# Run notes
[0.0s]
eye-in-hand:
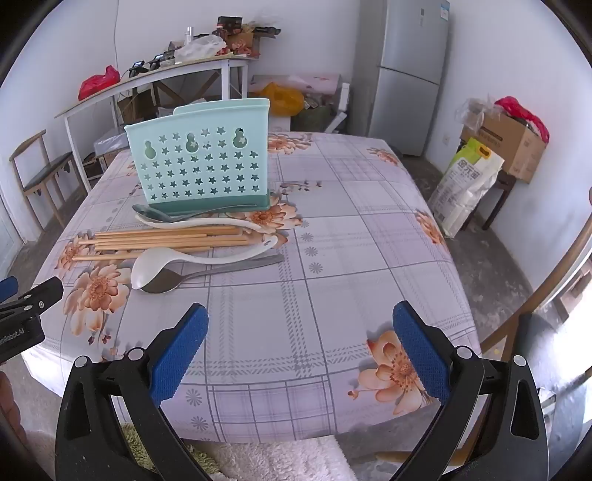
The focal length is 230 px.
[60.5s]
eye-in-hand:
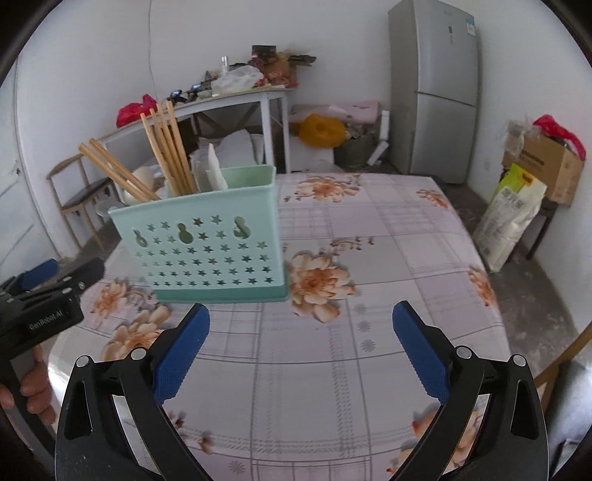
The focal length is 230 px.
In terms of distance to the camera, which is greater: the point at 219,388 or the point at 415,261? The point at 415,261
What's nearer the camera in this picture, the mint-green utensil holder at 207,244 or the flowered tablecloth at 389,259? The mint-green utensil holder
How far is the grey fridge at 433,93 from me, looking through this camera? About 1.162 meters
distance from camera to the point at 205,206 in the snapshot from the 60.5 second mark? About 0.182 meters
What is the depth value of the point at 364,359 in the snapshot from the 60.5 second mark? About 0.196 meters
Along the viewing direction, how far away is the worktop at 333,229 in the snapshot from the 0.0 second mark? About 0.286 meters
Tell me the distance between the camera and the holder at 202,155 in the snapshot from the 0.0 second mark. About 0.237 meters
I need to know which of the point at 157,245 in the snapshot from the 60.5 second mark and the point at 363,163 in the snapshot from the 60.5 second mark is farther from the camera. The point at 363,163 in the snapshot from the 60.5 second mark
